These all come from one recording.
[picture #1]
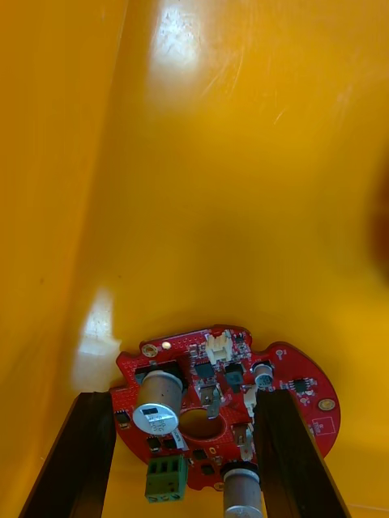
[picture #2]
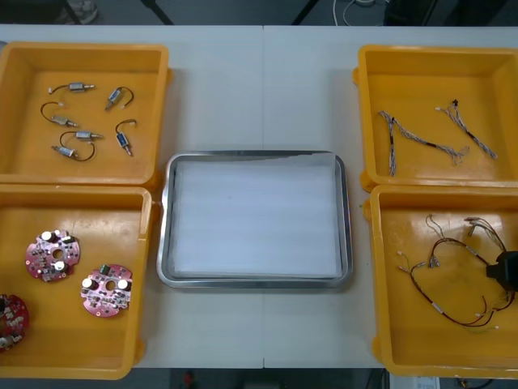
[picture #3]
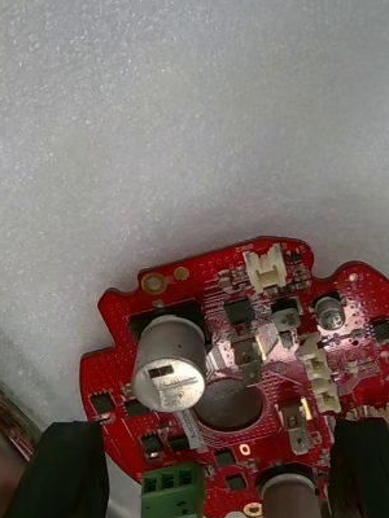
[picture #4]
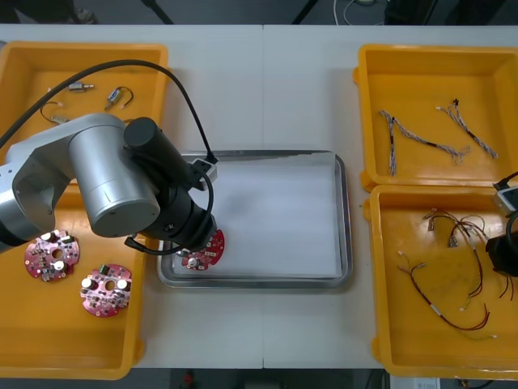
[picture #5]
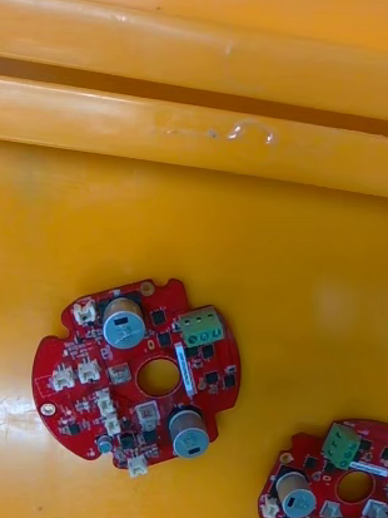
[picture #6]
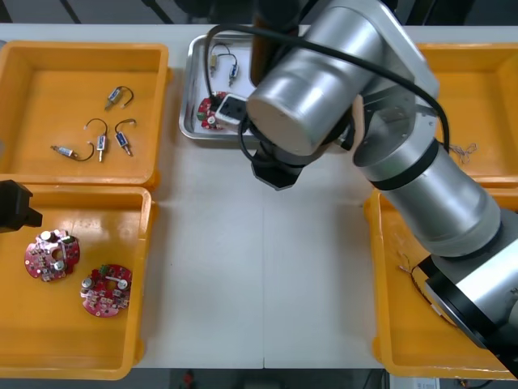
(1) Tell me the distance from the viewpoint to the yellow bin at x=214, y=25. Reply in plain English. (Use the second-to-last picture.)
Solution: 122mm, roughly.
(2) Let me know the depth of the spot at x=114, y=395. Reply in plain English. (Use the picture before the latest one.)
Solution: Somewhere near 215mm.
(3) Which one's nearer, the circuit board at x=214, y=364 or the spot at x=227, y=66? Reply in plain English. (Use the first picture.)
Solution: The spot at x=227, y=66, it seems.
